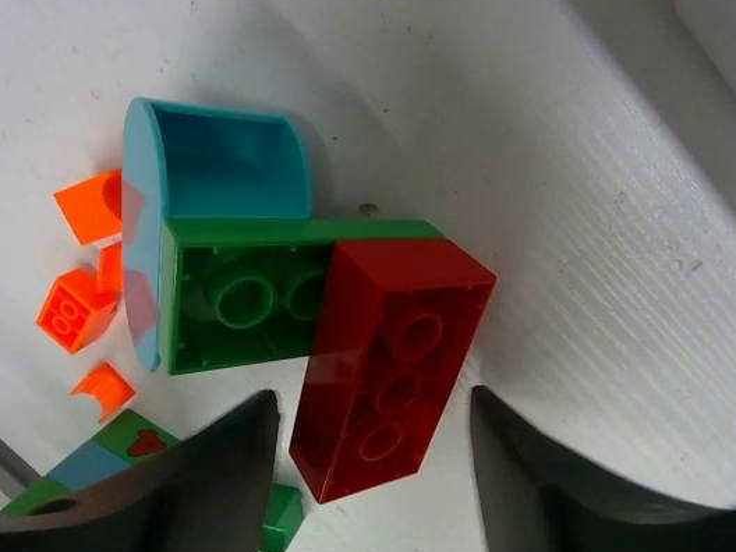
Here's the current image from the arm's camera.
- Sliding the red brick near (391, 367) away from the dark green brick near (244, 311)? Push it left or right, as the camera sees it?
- right
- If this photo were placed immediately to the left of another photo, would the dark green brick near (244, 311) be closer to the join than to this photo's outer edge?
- no
